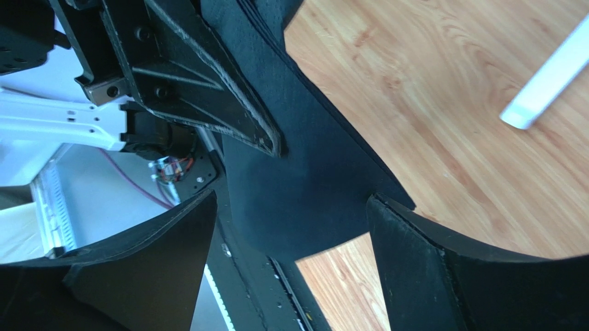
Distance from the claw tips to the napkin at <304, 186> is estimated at 11mm.
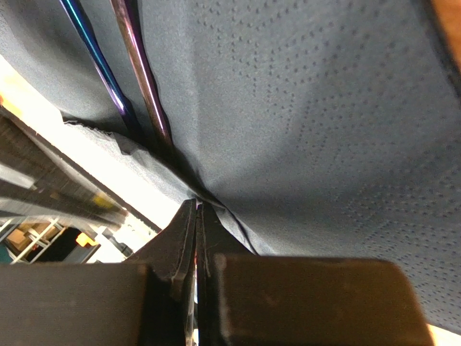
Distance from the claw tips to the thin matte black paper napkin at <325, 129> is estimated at 94mm.
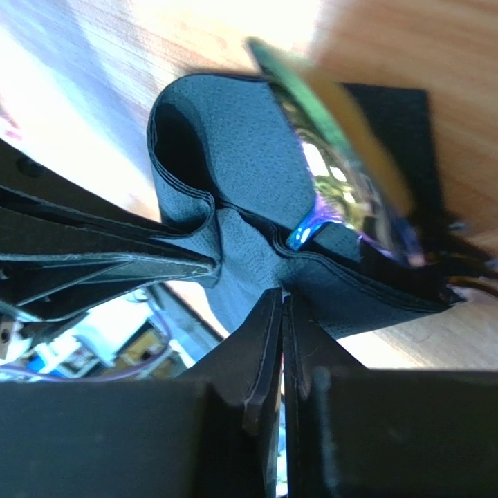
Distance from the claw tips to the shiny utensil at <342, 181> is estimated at 68mm.
